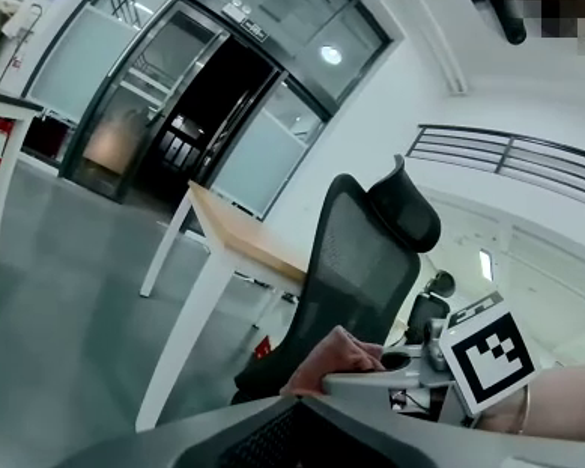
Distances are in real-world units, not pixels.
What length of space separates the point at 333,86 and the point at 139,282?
11.532 ft

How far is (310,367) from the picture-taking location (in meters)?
0.214

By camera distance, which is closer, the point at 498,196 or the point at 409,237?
the point at 409,237

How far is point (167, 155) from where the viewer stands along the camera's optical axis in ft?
9.471

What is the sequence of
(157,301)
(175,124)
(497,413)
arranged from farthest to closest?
(175,124) > (157,301) > (497,413)

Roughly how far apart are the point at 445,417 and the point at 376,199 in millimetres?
496

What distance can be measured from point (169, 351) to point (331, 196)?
0.531 meters

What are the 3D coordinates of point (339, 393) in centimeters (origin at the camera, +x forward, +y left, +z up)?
(17.7, -4.4, -14.8)

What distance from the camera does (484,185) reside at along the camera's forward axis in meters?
2.342

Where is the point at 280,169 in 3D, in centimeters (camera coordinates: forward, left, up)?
(328.4, 17.0, 92.2)

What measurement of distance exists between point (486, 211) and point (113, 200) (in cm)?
446.5

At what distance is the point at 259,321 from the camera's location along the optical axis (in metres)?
1.748

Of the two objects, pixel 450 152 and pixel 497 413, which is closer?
pixel 497 413

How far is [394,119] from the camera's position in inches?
136.29

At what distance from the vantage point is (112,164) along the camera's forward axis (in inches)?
89.48

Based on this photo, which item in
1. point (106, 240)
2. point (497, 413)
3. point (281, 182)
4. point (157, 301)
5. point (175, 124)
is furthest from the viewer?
point (281, 182)

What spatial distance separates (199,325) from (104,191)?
9.175 feet

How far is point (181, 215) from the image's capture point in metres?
1.201

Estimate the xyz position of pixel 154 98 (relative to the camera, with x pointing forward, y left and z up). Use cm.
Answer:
(227.7, 151.8, 158.4)

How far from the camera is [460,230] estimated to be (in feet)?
11.810

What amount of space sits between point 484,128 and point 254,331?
161.30 inches

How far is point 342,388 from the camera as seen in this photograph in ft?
0.576

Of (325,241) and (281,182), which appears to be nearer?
(325,241)
